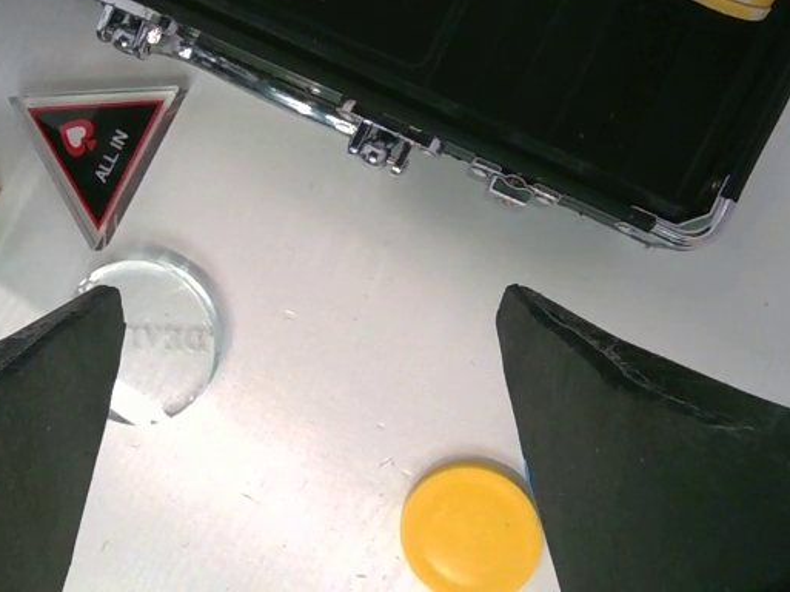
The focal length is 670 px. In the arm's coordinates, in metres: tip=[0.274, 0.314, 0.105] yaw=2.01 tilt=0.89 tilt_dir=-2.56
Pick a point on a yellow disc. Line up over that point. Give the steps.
Yellow disc: pixel (468, 529)
Where the gripper would land: (356, 264)
Offset right in the image ≈ 0.041 m
Offset up in the image ≈ -0.093 m
Image right, in the arm's axes = (cos(yaw), sin(yaw)) = (cos(2.01), sin(2.01)) = (-0.425, 0.905)
Image up, in the arm's axes = (-sin(yaw), cos(yaw)) = (-0.905, -0.425)
Move = offset right × image right + offset up × image up = 0.041 × (-0.425, 0.905) + (-0.093) × (-0.905, -0.425) = (0.067, 0.077) m
New position = tip + move = (0.274, 0.314) + (0.067, 0.077) = (0.341, 0.391) m
Length of the move = √(0.067² + 0.077²) = 0.102 m
Already lined up (within 0.02 m)? 0.102 ≥ 0.02, so no
